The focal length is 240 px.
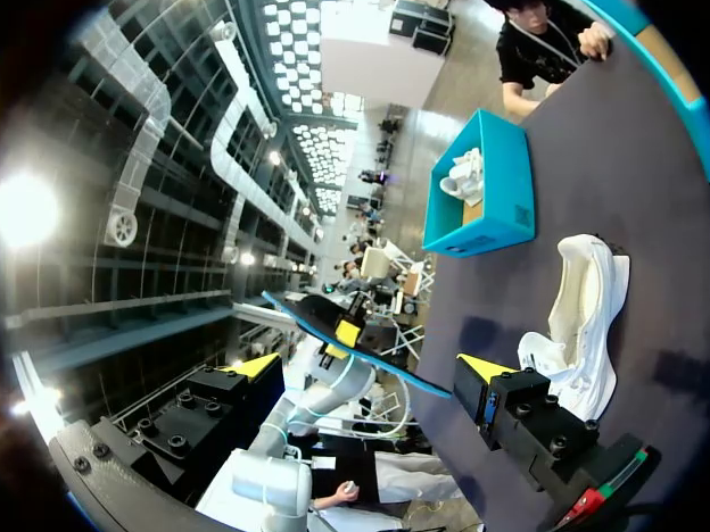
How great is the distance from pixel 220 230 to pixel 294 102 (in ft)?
14.281

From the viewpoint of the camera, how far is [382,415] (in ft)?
10.655

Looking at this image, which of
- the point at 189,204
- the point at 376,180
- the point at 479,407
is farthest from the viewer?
the point at 376,180

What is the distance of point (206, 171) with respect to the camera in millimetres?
4371

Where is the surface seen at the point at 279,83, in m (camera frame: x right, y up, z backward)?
(-2.264, 5.235, -5.161)

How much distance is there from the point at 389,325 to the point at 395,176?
17.135ft

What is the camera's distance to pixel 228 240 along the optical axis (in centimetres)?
565.0

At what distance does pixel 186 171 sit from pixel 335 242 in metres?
4.774

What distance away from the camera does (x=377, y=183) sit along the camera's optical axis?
7181 millimetres

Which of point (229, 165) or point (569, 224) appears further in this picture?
point (229, 165)

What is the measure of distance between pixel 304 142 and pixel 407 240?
5.161 meters

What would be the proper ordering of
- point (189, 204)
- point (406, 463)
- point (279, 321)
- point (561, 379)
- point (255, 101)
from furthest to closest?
point (279, 321) → point (255, 101) → point (189, 204) → point (406, 463) → point (561, 379)

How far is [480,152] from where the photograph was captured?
1.653ft

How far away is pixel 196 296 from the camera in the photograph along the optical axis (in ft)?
16.441

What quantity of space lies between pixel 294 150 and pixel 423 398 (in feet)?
26.989

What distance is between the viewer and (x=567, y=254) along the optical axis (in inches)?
8.40

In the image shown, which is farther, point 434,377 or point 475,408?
point 434,377

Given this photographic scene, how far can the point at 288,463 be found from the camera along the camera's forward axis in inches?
14.41

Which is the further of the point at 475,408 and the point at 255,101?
the point at 255,101

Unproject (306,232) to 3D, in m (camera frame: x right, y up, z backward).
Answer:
(-1.599, 1.107, -7.757)

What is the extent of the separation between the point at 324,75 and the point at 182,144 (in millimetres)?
3719

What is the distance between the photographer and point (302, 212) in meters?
7.653

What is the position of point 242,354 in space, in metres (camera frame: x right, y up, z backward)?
(-3.613, -2.771, -6.691)
